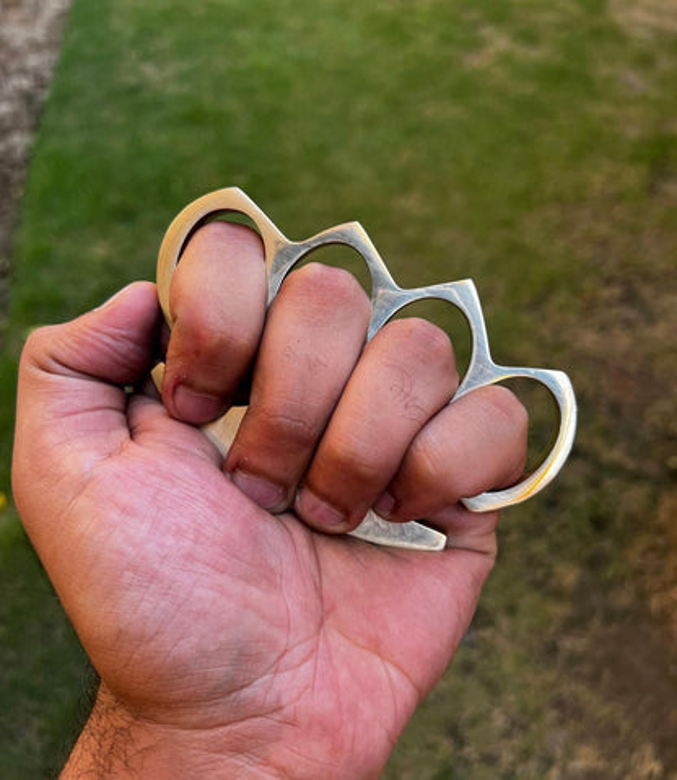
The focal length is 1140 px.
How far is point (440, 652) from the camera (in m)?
0.267
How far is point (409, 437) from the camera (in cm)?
24.4
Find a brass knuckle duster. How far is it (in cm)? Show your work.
Position in the image: (379, 318)
Endpoints: (187, 207), (552, 477)
Size in pixels = √((552 - 187)² + (477 - 207)²) = 454 px
True size ≈ 10.3 cm
Depth = focal length · true size / size in pixels = 1140 · 10.3 / 454 = 25.9 cm
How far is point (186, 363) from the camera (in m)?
0.250
